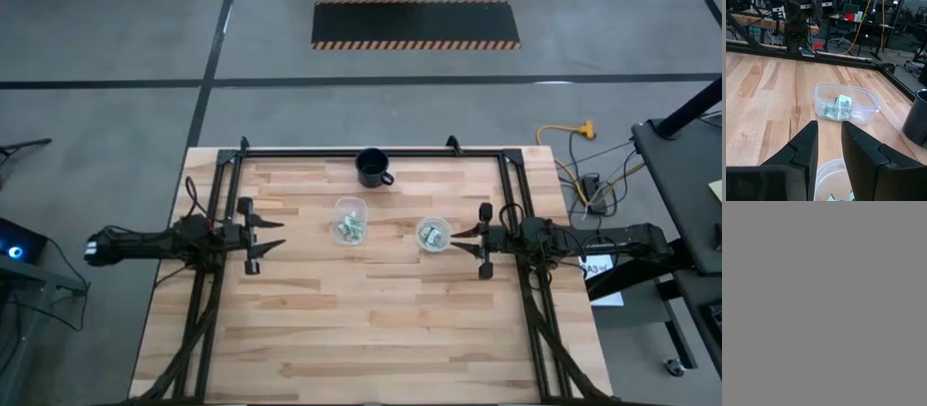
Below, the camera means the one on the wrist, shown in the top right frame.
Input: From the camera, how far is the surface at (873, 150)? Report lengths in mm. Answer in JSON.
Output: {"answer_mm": 72}
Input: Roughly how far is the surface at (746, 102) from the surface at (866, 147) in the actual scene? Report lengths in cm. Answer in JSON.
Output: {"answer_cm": 37.0}
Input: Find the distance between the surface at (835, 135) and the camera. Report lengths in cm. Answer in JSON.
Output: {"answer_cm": 34.8}
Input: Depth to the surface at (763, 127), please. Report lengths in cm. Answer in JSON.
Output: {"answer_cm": 32.7}
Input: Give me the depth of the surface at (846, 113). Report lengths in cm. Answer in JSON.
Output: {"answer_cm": 38.2}
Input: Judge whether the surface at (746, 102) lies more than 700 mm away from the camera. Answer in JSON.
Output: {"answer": false}
